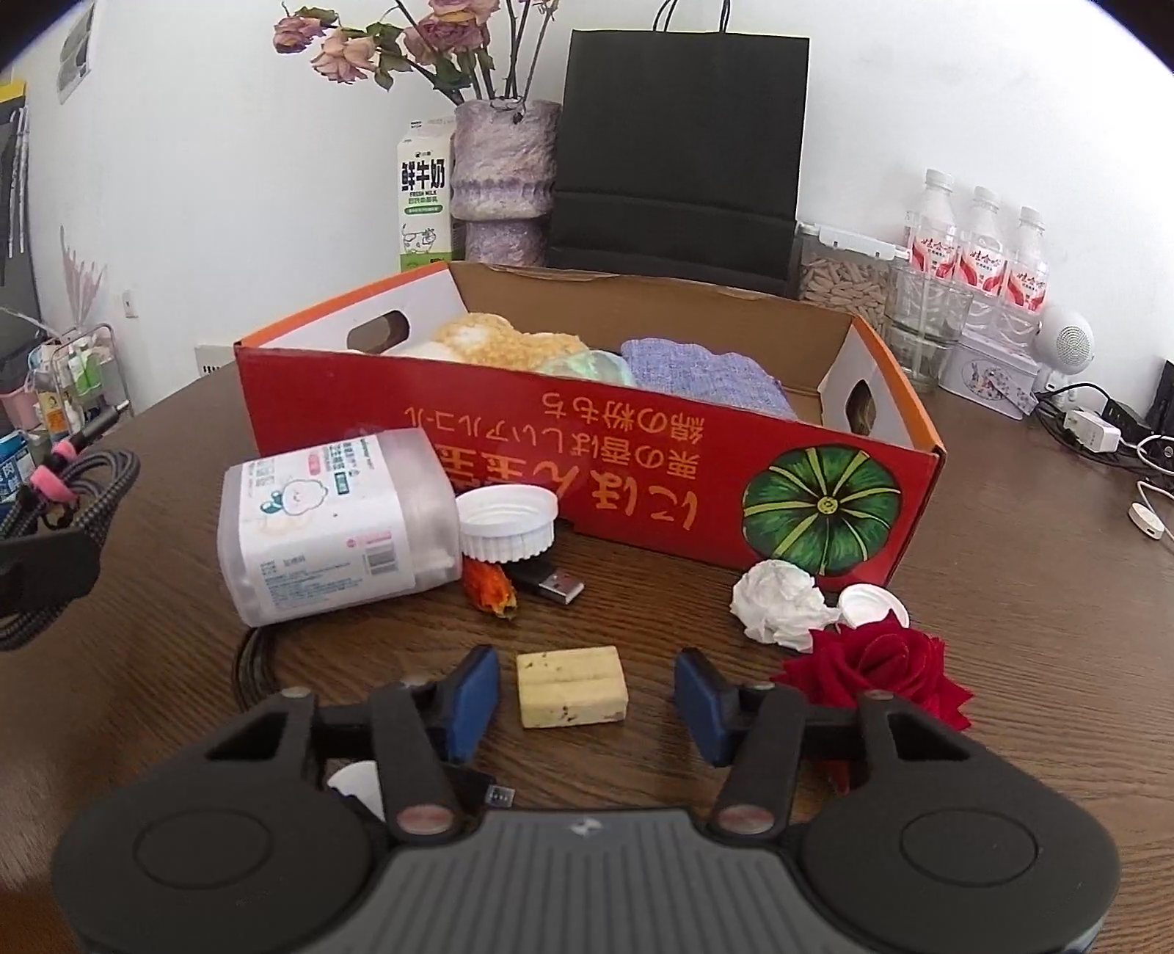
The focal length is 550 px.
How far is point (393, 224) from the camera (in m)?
0.691
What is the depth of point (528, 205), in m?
0.521
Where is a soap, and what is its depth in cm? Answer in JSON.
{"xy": [569, 687], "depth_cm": 15.4}
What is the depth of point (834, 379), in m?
0.343
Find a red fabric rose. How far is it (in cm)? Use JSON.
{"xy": [890, 657], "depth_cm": 13.6}
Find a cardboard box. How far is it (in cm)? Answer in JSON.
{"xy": [829, 492], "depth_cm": 18.0}
